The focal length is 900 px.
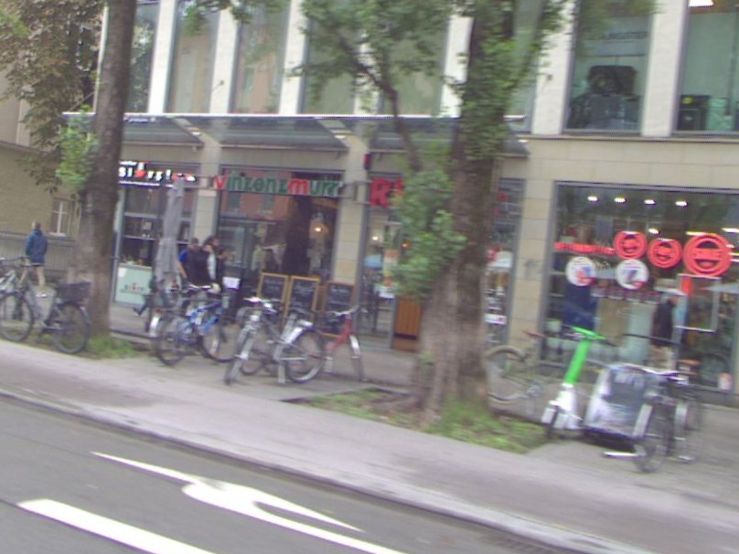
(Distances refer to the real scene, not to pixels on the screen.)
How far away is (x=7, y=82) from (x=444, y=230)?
23.9 m

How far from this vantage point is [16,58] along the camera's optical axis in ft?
86.2

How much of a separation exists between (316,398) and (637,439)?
12.2 feet

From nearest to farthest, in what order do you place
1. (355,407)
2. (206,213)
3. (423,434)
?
(423,434) < (355,407) < (206,213)

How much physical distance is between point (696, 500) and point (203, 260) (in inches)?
431

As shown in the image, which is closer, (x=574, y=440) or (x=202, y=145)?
(x=574, y=440)

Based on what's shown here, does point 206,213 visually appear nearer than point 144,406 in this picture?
No

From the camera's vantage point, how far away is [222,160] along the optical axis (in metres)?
20.3

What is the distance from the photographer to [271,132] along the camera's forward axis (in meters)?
19.9

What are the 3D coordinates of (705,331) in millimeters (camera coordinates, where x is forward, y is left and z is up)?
(15784, -5574, -878)

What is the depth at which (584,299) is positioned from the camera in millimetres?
16805

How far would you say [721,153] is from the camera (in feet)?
51.2

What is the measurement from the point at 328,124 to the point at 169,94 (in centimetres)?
464

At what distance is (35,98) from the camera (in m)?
25.5

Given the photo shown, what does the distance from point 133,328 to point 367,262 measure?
528 cm

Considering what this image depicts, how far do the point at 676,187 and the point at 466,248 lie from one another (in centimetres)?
692

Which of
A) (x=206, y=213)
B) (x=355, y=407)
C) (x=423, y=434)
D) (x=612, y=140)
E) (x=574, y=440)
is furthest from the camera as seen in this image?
(x=206, y=213)

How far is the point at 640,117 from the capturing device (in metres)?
16.5

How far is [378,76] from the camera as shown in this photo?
34.0 feet

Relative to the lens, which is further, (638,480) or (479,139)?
(479,139)

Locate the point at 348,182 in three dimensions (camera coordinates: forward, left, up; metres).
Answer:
(18.77, 0.45, 1.89)

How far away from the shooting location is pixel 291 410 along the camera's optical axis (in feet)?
31.4

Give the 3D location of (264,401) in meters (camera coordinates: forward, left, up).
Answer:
(9.96, 1.17, -1.33)
